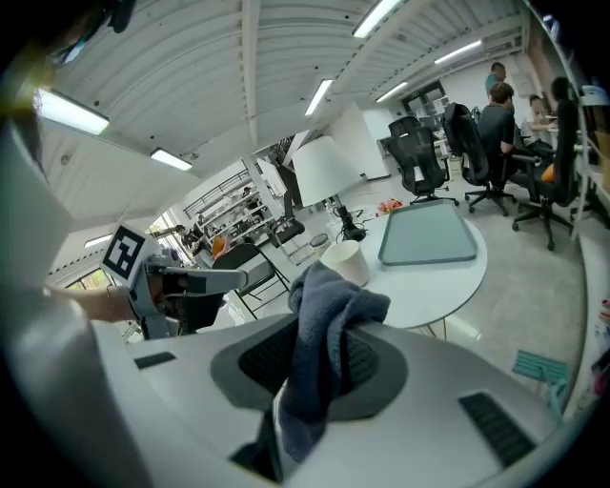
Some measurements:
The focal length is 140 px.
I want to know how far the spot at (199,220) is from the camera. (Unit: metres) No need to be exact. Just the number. 3.4
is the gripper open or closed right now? closed on a cloth
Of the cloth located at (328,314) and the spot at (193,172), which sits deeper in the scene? spot at (193,172)
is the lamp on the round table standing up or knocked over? the lamp is standing upright.
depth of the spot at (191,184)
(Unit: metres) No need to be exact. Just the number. 3.2
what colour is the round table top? the round table top is white.
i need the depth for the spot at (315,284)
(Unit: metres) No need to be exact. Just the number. 0.1
